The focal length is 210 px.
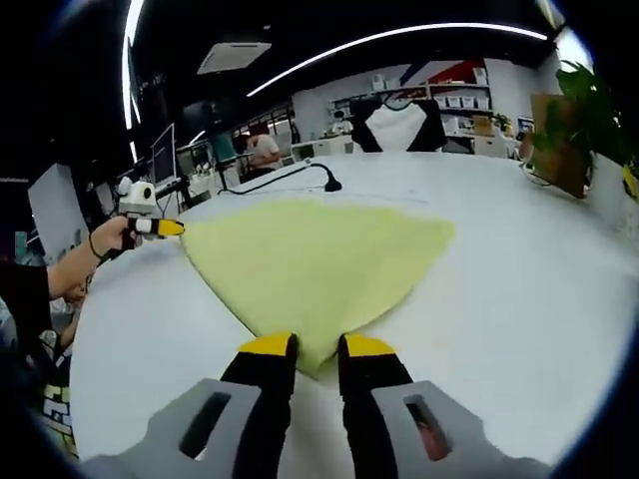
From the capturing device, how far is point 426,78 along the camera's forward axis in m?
3.290

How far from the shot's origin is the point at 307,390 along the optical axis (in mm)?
99

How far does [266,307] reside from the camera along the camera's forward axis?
0.159 metres

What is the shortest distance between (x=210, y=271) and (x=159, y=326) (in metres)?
0.094

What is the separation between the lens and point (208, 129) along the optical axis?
165.9cm

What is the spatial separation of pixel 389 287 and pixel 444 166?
1.672 ft

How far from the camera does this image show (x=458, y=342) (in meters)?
0.098

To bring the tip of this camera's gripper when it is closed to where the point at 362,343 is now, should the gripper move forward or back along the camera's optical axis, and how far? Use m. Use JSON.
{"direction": "back", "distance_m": 0.034}

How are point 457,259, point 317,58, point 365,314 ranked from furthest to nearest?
point 317,58
point 457,259
point 365,314

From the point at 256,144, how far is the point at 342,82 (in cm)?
403.0

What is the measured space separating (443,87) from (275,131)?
192.53 inches

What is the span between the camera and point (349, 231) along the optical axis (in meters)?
0.251

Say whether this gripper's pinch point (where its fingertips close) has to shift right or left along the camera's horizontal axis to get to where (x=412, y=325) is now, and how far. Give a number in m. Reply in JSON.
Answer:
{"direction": "right", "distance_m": 0.053}

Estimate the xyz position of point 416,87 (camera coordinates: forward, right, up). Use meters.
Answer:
(3.455, 2.274, 3.443)

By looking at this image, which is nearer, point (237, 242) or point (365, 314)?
point (365, 314)

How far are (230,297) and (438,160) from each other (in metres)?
0.694

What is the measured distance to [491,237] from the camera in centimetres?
17.7

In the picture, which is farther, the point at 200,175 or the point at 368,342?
the point at 200,175

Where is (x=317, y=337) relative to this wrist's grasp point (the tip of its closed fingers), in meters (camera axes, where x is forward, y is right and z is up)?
(-0.005, -0.011, -0.007)

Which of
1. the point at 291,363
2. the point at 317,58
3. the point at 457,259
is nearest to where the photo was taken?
the point at 291,363

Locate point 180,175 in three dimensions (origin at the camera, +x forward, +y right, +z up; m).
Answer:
(0.739, -0.586, 0.274)

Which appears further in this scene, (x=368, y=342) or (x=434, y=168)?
(x=434, y=168)

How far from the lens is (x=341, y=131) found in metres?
4.318

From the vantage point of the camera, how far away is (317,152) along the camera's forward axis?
11.293 feet

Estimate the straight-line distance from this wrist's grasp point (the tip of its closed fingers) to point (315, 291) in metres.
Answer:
0.042

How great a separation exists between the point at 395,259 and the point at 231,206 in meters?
0.468

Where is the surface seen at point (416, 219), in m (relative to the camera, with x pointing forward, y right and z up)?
(0.252, 0.130, 0.026)
